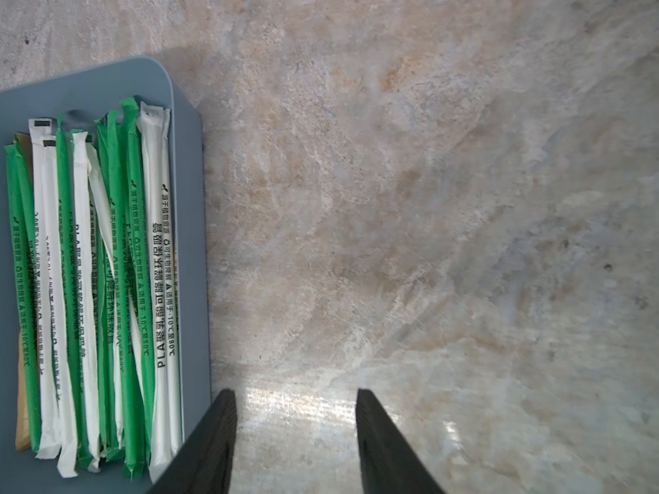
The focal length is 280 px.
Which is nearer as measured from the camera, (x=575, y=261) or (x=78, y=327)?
(x=575, y=261)

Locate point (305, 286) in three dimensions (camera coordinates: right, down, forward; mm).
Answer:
(-17, 25, 184)

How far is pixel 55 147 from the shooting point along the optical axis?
18.9cm

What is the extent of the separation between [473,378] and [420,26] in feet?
0.659

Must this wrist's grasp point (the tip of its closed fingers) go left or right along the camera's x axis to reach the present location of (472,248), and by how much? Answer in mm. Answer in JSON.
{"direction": "right", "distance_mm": 92}

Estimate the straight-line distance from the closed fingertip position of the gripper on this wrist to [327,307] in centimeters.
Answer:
8.9

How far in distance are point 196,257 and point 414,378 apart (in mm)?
158

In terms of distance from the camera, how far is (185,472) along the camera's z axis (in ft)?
0.190

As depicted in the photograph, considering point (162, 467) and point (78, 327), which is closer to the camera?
point (162, 467)

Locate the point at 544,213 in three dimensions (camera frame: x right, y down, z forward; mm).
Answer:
(119, -18, 168)

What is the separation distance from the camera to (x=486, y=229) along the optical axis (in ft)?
0.563

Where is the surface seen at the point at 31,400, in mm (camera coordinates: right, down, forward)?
(-237, 114, 195)

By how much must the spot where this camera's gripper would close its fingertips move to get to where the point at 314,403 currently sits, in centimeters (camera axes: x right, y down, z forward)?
(-0.1, 4.5, 8.8)

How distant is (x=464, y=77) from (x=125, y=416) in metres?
0.300

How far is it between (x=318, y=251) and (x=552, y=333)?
0.452 ft

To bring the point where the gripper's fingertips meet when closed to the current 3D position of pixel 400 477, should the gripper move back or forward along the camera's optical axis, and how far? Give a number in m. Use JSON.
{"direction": "back", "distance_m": 0.032}

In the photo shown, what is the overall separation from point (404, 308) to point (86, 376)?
22.9 centimetres

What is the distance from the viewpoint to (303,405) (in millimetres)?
183

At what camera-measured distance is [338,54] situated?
18.4 centimetres

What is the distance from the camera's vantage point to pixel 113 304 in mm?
190

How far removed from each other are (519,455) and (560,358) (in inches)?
2.20

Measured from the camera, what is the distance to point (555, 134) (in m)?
0.168

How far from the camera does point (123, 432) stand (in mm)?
185

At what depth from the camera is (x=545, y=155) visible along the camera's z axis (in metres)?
0.169

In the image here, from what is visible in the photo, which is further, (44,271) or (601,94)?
(44,271)
